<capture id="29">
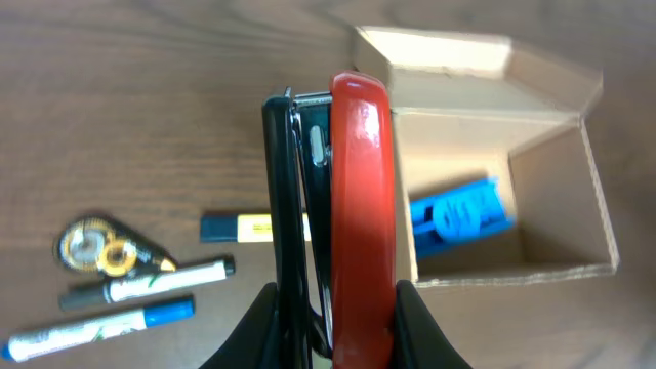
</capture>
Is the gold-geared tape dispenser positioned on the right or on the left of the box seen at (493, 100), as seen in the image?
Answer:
Left
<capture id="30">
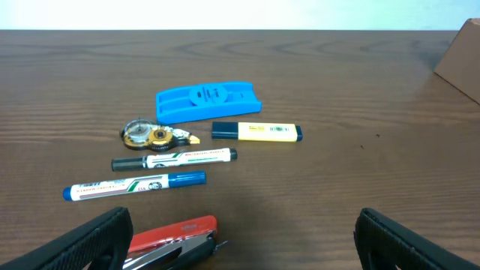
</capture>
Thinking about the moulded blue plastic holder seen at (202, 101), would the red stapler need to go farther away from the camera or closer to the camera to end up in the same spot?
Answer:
Farther
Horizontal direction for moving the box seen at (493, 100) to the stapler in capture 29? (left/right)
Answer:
Left
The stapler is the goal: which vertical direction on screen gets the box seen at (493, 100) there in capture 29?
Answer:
Down
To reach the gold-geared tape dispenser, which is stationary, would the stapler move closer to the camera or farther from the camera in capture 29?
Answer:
Farther
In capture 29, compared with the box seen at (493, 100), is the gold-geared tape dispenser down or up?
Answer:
Down
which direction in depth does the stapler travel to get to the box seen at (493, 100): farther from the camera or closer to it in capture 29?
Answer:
Farther
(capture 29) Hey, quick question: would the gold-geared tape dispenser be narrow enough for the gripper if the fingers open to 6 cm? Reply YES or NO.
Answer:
YES
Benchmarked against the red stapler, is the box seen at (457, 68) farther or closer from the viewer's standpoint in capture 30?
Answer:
Farther
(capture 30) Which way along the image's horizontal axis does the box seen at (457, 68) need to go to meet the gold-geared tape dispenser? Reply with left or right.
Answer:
Left
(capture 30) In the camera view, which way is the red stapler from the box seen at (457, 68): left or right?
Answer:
Left
